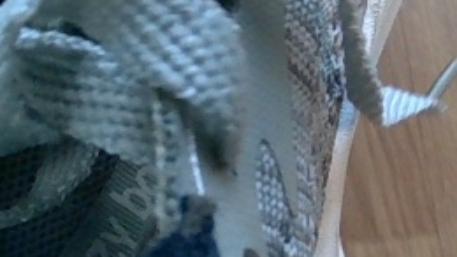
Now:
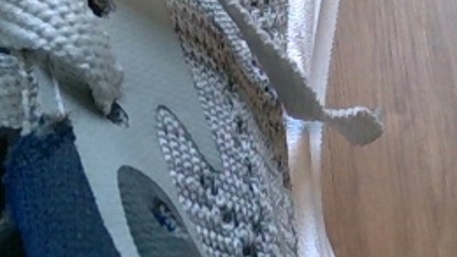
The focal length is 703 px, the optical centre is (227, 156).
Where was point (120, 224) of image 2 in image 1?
moved
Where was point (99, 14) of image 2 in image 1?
moved
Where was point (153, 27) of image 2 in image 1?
moved
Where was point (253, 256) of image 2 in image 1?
moved
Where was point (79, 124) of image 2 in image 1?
moved
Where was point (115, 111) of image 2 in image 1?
moved
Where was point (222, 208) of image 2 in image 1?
moved
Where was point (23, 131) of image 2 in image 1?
moved
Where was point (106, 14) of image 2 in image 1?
moved
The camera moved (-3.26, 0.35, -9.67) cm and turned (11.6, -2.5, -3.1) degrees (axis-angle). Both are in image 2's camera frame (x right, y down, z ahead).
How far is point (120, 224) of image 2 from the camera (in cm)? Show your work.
Match in image 1: it moved, so can't triangulate
Depth ≈ 6.5 cm
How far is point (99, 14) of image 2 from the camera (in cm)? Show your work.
Match in image 1: it moved, so can't triangulate
Depth ≈ 7.7 cm
